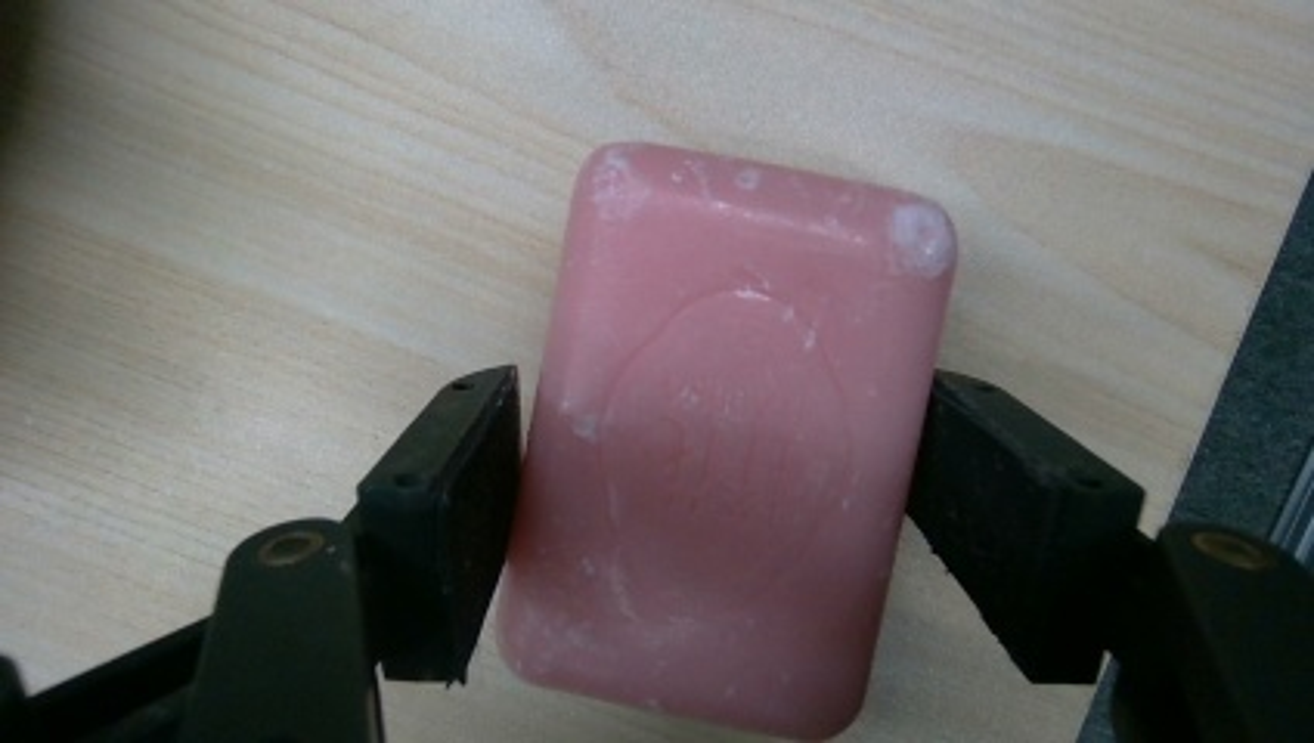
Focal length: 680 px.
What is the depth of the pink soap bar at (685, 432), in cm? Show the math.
Actual size ≈ 4.5 cm
Opposite edges: (536, 402), (909, 477)
Apparent size = √((909 - 536)² + (477 - 402)²) = 380 px
Depth = focal length · actual size / apparent size = 680 · 4.5 / 380 = 8.1 cm
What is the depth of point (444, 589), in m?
0.067
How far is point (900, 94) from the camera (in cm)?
11.4
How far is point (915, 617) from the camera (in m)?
0.118
